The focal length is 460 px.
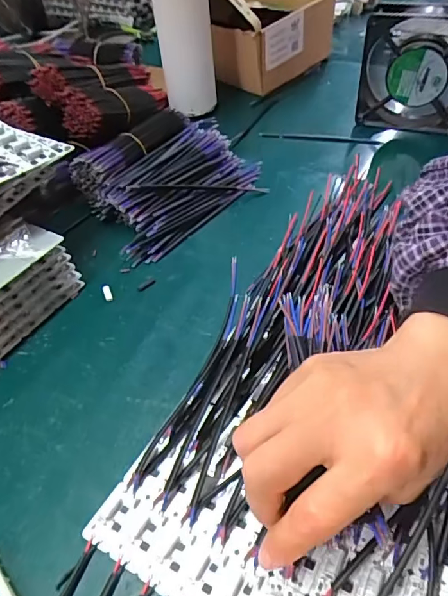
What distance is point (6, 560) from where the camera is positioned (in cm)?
24.7

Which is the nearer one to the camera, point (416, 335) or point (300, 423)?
point (300, 423)

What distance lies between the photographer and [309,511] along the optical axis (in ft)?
0.643

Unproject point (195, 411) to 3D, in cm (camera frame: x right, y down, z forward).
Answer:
(-1.9, 7.4, 29.9)

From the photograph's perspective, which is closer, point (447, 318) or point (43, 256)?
point (447, 318)

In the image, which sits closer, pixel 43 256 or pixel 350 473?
pixel 350 473

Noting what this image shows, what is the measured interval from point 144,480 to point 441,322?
18.9 centimetres

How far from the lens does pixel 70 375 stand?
0.333 metres

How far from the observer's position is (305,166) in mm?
500

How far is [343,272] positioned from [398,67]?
0.283 meters

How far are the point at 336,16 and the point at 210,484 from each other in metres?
0.813

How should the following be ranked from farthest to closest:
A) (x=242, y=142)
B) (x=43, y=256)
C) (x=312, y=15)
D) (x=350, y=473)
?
(x=312, y=15), (x=242, y=142), (x=43, y=256), (x=350, y=473)

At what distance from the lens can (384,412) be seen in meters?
0.196

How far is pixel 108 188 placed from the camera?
0.451 m

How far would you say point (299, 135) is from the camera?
1.793ft

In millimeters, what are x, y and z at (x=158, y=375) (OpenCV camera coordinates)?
(-47, 56, 328)

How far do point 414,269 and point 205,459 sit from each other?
0.562 ft

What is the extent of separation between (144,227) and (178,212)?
0.125 ft

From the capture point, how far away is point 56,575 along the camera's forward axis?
0.790ft

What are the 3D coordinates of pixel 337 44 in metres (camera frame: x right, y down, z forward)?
(0.200, -0.448, 0.812)

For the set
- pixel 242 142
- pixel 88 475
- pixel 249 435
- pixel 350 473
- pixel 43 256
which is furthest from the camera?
pixel 242 142

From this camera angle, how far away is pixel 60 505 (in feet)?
0.878

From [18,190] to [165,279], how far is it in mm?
142
